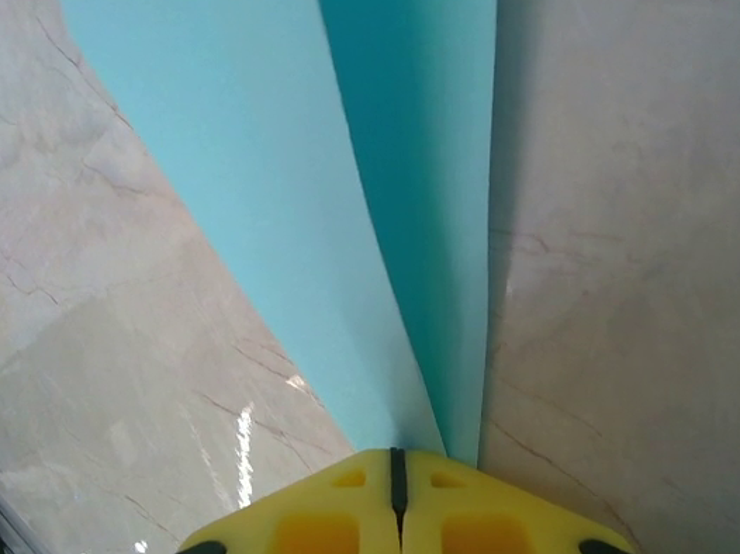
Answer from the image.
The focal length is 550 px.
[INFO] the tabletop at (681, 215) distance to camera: 5.6cm
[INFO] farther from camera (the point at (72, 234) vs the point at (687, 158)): the point at (72, 234)
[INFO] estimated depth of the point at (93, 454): 18.6cm
